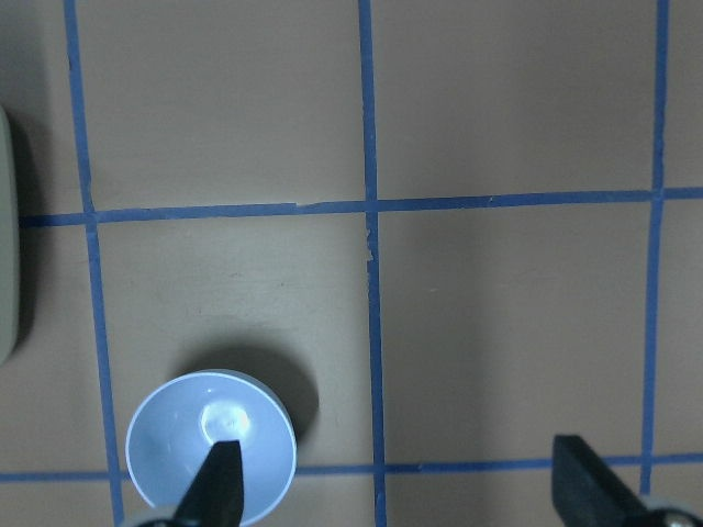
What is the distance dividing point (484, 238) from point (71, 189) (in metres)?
0.354

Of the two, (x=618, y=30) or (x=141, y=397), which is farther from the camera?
(x=141, y=397)

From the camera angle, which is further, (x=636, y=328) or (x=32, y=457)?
(x=32, y=457)

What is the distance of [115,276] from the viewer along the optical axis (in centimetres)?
45.1

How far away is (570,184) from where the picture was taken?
1.415ft

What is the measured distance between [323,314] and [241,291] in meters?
0.075

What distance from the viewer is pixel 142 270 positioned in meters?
0.450

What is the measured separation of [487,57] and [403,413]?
31.6 cm

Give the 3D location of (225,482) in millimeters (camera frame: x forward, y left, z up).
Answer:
(123, 32, -53)

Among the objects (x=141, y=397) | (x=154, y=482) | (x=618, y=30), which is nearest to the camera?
(x=618, y=30)

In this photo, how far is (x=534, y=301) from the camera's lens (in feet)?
1.481

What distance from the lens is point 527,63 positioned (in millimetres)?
413

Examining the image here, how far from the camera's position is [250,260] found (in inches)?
17.59

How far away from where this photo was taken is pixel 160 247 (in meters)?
0.445

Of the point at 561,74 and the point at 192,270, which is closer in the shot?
the point at 561,74

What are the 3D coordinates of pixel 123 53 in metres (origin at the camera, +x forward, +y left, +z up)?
(0.414, 0.191, 0.169)

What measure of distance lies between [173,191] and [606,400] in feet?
1.406

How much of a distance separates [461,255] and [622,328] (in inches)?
6.28

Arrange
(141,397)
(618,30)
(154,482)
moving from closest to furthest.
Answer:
(618,30) < (154,482) < (141,397)

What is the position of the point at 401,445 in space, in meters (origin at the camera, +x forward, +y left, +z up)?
(0.478, -0.038, -0.171)

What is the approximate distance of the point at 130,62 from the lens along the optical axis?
0.415 m

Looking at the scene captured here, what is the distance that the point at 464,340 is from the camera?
0.459 m

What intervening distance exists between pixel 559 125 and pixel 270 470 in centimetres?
38.0
